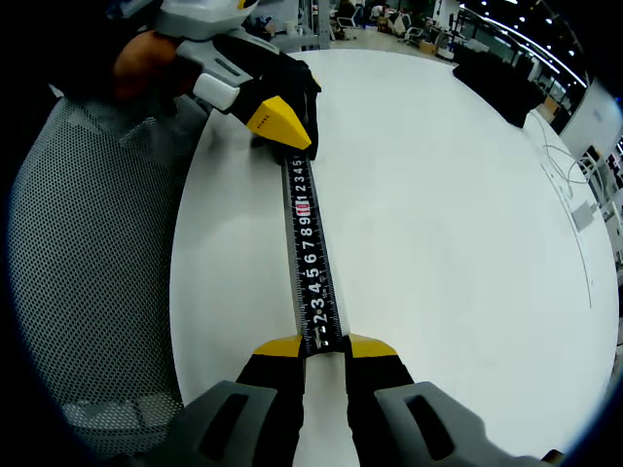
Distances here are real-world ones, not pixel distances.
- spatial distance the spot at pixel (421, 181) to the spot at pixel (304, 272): 13.9 cm
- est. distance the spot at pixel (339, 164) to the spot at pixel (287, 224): 7.7 cm
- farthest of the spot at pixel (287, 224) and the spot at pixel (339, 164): The spot at pixel (339, 164)
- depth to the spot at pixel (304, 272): 13.0 cm
